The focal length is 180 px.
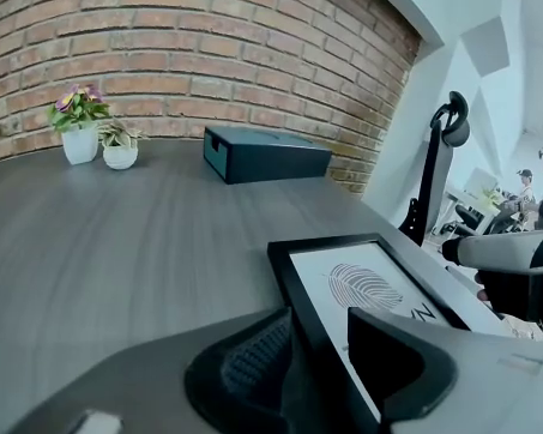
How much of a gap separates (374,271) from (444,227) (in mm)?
2782

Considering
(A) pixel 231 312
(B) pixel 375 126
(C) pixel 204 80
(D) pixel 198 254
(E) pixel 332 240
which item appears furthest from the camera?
(B) pixel 375 126

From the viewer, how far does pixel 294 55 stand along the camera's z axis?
44.8 cm

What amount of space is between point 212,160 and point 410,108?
2.759 ft

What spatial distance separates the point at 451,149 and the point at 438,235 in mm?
2061

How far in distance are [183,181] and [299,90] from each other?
1.558ft

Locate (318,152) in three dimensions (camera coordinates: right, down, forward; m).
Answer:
(0.093, -0.136, 0.359)

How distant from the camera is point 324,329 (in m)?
0.108

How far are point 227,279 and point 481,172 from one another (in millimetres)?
2071

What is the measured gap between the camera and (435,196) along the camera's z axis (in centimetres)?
47.5

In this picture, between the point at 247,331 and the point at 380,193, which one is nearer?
the point at 247,331

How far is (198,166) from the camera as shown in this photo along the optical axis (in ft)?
1.123

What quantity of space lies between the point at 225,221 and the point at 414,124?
861 mm

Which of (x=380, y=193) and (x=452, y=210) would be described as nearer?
(x=380, y=193)

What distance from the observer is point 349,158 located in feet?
2.427

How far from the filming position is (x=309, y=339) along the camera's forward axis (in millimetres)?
101

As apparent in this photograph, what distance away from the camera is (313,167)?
0.376 m

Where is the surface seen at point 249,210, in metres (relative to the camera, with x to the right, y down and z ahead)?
(-0.028, -0.009, 0.240)

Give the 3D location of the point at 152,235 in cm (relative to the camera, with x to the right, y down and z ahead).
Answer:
(-12.0, 1.7, 17.6)

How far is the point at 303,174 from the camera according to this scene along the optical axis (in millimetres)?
373

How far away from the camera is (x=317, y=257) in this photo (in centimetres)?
17.2

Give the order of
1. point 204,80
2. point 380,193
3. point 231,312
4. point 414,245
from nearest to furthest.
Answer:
point 231,312
point 414,245
point 204,80
point 380,193

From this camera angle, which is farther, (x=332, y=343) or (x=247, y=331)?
(x=332, y=343)
